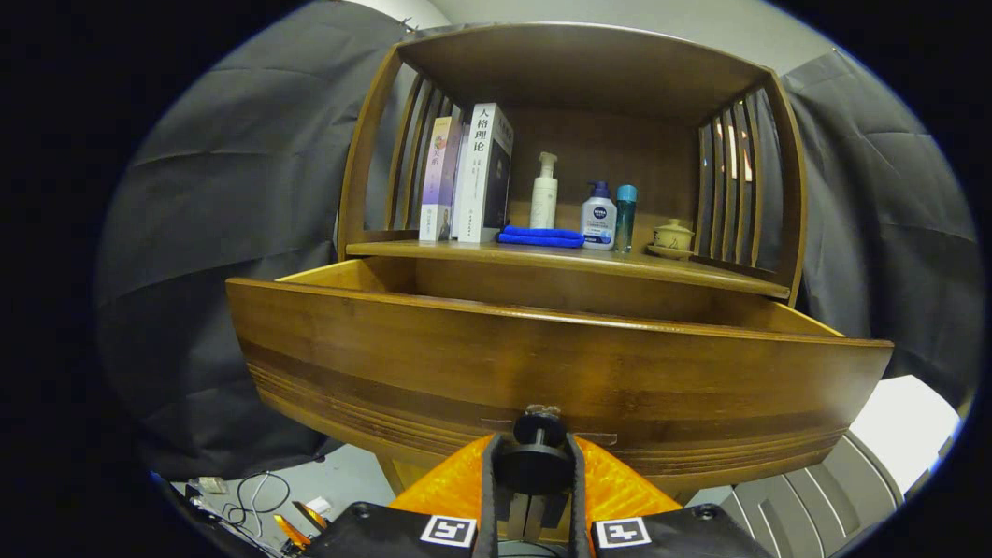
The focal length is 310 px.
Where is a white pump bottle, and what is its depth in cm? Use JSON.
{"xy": [544, 192], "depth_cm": 49.8}
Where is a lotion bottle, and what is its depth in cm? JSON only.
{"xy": [598, 217], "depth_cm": 49.4}
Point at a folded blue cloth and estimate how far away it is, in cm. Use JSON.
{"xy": [540, 237], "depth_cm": 46.4}
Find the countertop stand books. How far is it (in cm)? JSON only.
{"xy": [469, 175], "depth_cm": 40.2}
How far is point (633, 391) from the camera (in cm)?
14.0
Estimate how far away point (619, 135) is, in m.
0.549
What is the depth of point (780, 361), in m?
0.132
